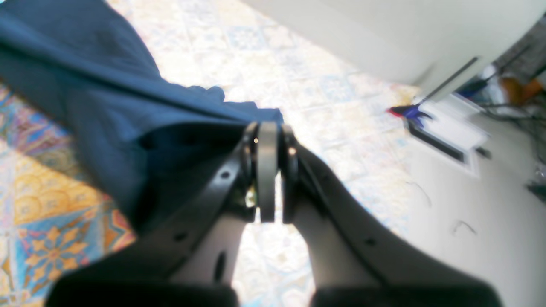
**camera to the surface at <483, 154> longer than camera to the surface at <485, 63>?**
Yes

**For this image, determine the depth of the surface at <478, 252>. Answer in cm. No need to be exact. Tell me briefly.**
Close to 46 centimetres.

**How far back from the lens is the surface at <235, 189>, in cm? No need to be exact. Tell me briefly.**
Depth: 8 centimetres.

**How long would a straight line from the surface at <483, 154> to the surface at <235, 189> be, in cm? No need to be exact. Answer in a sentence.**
That's roughly 81 centimetres.

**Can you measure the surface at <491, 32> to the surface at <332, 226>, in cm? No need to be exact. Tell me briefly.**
Best guess: 69 centimetres.

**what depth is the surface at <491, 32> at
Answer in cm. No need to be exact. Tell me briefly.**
50 centimetres, roughly.

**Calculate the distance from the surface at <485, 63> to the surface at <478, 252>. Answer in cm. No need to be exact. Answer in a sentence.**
It comes to 43 centimetres.

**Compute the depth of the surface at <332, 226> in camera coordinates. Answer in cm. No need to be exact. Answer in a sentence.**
I'd estimate 6 centimetres.

